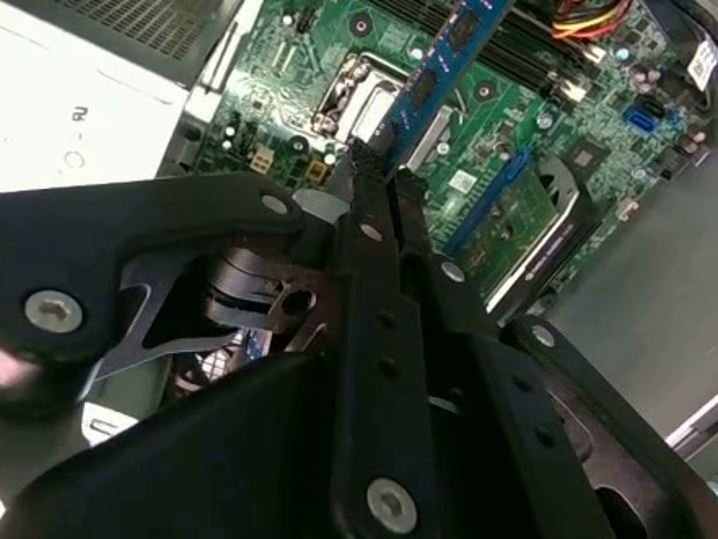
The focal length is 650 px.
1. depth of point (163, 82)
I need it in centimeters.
19.5 cm
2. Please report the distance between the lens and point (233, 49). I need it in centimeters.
33.1 cm
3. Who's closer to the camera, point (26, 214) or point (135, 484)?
point (135, 484)
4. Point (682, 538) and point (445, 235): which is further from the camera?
point (445, 235)
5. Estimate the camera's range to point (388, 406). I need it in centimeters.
7.7 cm
